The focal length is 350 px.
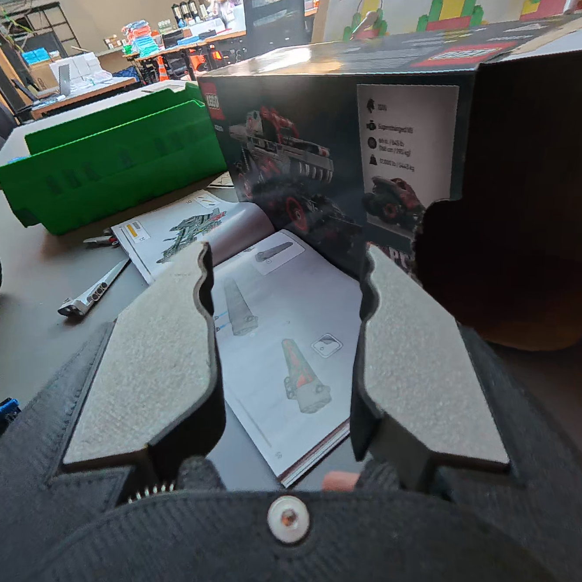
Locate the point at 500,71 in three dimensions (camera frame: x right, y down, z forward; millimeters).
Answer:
(74, -78, 122)

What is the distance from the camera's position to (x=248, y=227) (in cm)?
33.3

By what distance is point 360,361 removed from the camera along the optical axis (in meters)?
0.082

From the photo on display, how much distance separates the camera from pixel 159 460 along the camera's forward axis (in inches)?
2.54

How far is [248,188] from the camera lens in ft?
1.108

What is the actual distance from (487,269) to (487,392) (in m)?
0.188

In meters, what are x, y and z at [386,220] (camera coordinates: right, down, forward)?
(0.055, -0.041, 0.202)

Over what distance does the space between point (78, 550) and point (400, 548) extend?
4.3 cm

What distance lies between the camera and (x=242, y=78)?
24.5 centimetres

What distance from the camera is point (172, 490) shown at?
69 mm

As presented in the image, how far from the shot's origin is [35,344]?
0.975 feet

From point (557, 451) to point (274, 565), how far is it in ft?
0.175

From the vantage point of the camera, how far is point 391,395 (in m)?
0.074

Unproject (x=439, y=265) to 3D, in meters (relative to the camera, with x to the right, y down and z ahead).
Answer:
(0.100, -0.018, 0.238)

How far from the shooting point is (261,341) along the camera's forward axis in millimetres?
240

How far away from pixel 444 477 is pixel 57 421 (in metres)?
0.071
